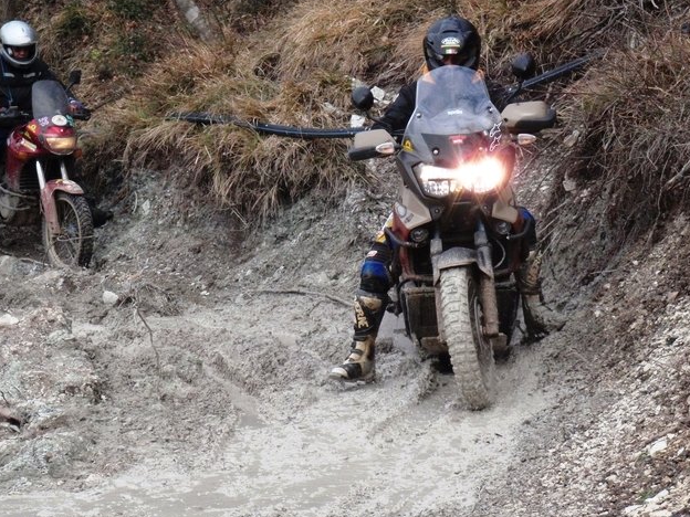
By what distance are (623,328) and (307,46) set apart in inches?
360

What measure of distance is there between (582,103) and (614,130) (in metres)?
0.94

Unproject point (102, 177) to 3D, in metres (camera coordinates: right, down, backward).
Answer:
(-2.43, -0.81, -22.17)

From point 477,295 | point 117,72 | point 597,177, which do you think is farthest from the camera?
point 117,72

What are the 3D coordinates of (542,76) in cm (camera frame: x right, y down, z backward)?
(148, -137, -1669)

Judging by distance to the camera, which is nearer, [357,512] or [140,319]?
[357,512]

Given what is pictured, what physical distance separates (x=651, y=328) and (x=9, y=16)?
1821 cm

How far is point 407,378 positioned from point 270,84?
7987 mm

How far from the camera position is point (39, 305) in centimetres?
1583

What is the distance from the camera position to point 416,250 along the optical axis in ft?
41.2

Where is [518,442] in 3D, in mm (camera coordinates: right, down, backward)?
(840, 894, -10772)

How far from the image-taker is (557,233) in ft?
50.0

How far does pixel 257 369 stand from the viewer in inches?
553

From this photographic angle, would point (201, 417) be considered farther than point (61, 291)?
No

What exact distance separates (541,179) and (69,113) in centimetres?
513

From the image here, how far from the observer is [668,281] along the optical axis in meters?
12.4

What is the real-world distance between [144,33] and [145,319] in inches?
437

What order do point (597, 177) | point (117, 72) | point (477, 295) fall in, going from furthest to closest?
point (117, 72) > point (597, 177) > point (477, 295)

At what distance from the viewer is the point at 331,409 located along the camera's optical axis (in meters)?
12.6

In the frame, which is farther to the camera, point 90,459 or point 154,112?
point 154,112

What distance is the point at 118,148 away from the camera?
21.9 m

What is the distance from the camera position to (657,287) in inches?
490

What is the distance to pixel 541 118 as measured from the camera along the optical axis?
12312 millimetres
